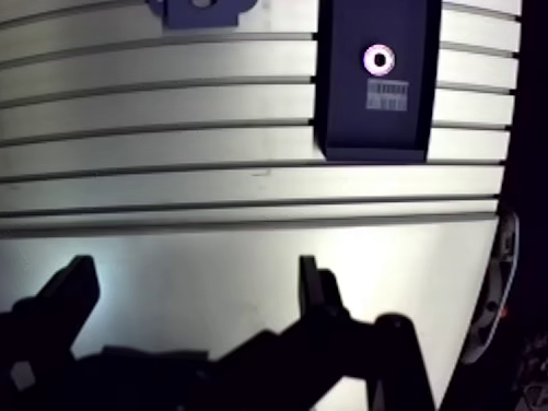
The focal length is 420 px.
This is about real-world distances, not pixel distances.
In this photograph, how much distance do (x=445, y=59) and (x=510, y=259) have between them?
310 millimetres

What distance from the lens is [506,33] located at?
444mm

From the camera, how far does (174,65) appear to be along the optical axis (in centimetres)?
44.1

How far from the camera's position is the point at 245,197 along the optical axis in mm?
511

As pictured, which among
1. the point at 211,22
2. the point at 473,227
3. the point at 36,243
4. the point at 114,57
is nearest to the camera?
the point at 211,22

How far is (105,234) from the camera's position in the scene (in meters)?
0.500

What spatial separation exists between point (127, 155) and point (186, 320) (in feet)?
0.807

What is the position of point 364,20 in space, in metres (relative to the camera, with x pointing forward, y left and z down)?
(0.428, -0.101, -0.207)

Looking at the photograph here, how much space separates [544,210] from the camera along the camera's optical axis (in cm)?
167.7

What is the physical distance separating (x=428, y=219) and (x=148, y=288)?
38.9cm

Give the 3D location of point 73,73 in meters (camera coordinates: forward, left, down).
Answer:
(0.431, 0.232, -0.155)

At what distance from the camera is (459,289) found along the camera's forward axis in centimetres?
58.5

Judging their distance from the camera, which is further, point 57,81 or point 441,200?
point 441,200

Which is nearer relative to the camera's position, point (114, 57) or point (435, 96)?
point (114, 57)

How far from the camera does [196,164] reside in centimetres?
49.5

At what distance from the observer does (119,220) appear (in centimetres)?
51.1

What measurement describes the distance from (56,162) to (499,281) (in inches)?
25.66
